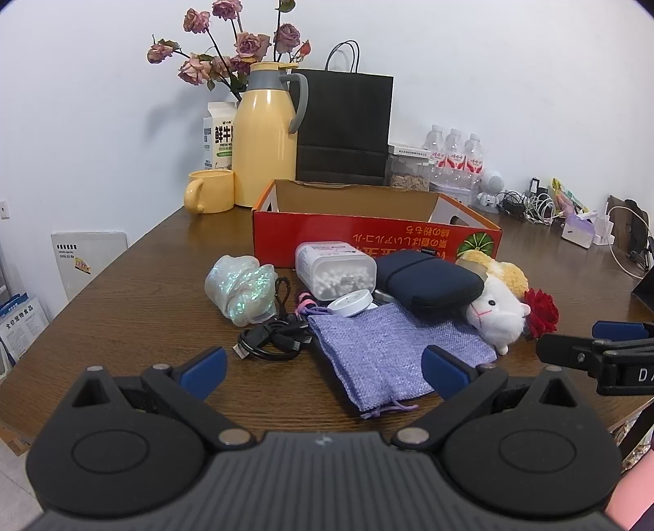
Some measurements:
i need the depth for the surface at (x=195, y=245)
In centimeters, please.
Roughly 43 cm from the viewpoint.
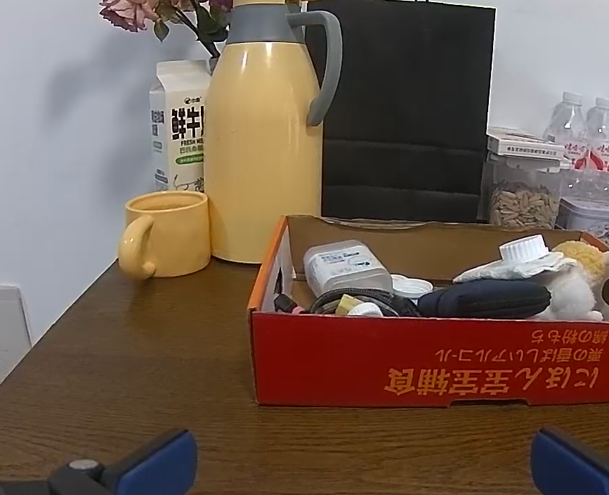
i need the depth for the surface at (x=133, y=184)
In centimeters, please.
Roughly 85 cm from the viewpoint.
